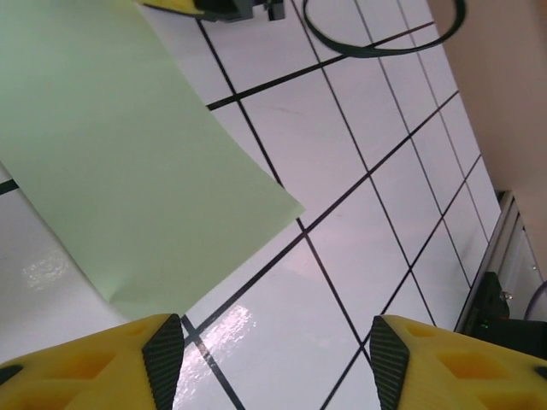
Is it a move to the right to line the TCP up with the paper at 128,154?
no

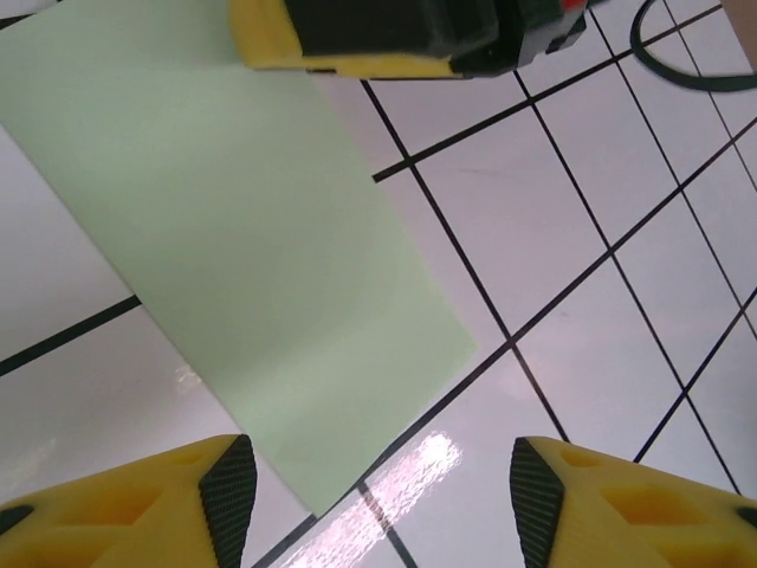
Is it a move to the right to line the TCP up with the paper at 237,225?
no

